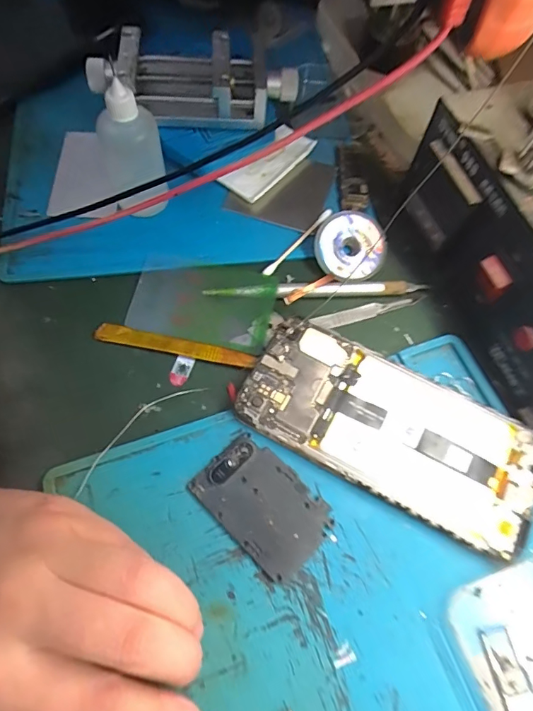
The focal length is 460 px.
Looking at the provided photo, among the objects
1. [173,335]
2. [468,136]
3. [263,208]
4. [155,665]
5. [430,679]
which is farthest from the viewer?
[263,208]

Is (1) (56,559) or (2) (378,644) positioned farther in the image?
(2) (378,644)

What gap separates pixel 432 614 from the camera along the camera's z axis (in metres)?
0.216

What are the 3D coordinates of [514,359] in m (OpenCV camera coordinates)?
(0.134, 0.002, 0.247)

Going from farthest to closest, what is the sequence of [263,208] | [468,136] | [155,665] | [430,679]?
[263,208] > [468,136] > [430,679] > [155,665]

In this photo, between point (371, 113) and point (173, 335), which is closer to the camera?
point (173, 335)

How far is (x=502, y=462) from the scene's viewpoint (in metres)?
0.240

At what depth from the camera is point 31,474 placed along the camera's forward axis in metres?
0.235

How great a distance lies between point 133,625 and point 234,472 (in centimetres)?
8.7

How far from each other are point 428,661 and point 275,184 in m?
0.296

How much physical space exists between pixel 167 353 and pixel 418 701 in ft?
0.691

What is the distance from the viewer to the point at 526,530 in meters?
0.227

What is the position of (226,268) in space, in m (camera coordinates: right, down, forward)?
(-0.026, -0.056, 0.295)

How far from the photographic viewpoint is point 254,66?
31.1 centimetres

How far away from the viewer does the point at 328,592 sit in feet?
0.722

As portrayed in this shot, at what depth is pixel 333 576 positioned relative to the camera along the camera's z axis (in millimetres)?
223

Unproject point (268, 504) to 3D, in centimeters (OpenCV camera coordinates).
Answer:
(0.1, 7.6, 23.3)

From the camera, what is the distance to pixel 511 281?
0.769 ft

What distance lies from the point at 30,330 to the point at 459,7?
0.265m

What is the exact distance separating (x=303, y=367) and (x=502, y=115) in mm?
172

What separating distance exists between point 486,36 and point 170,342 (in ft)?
0.677

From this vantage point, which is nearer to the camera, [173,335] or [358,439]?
[358,439]

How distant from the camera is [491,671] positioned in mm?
207
